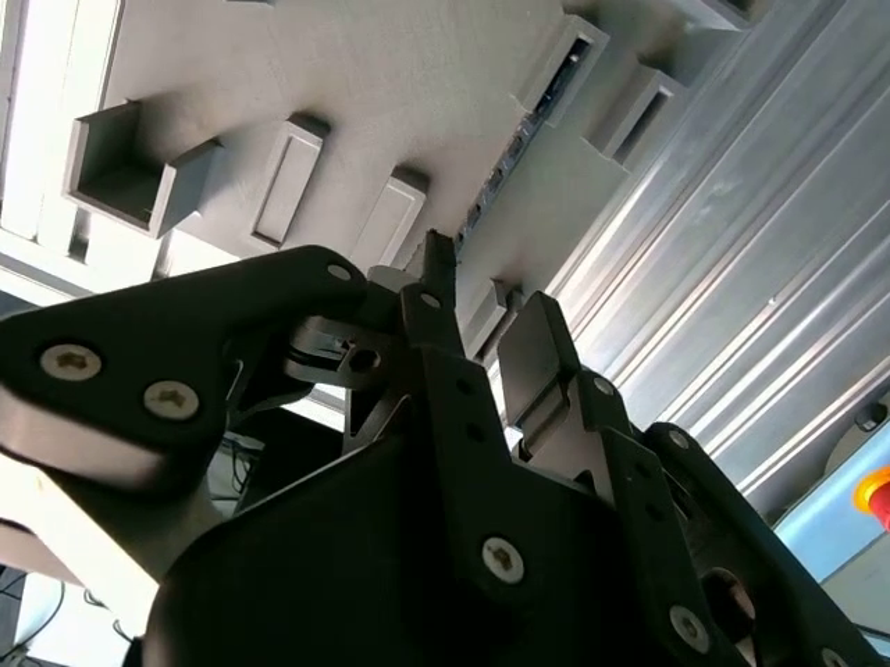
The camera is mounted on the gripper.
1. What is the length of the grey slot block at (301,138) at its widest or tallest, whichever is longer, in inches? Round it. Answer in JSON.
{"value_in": 2}
